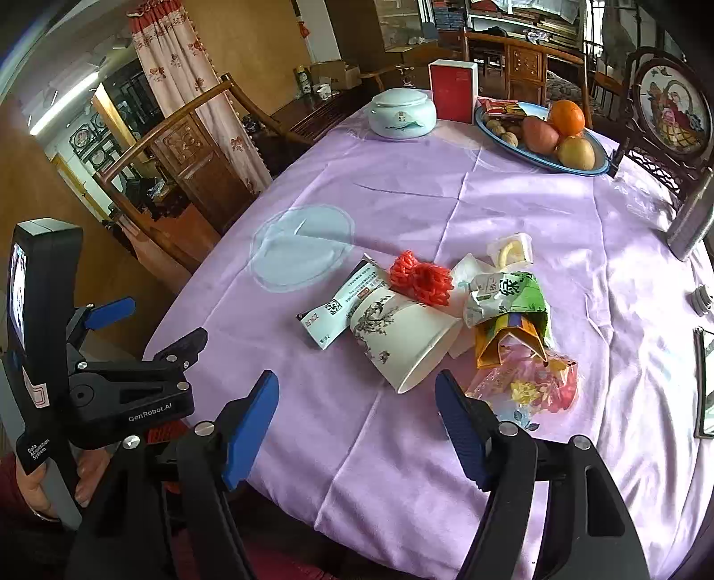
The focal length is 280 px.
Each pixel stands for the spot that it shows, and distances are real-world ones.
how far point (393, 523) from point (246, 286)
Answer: roughly 32.3 centimetres
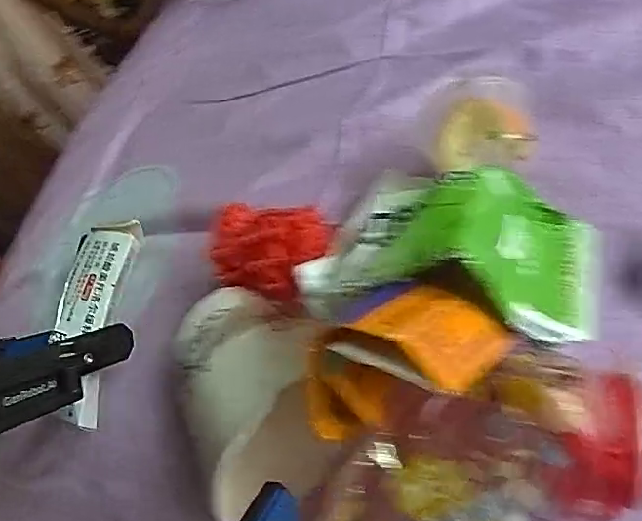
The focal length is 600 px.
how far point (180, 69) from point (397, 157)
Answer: roughly 27.0 centimetres
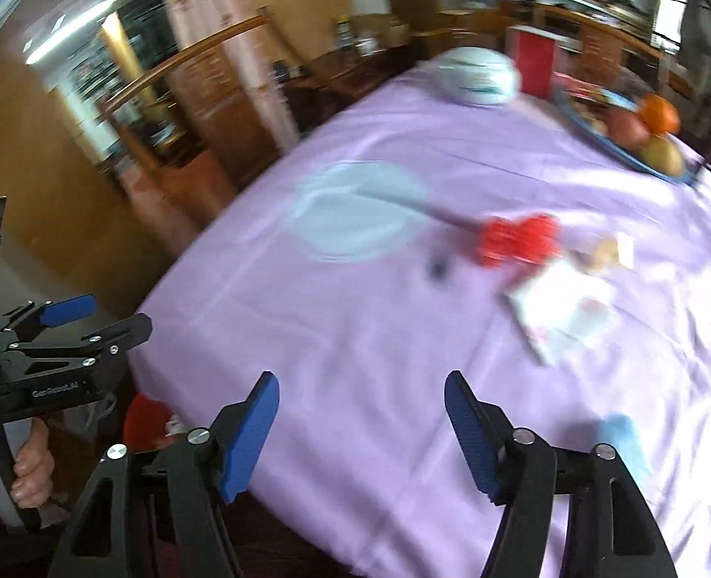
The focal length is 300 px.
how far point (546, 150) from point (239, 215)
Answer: roughly 42.4 centimetres
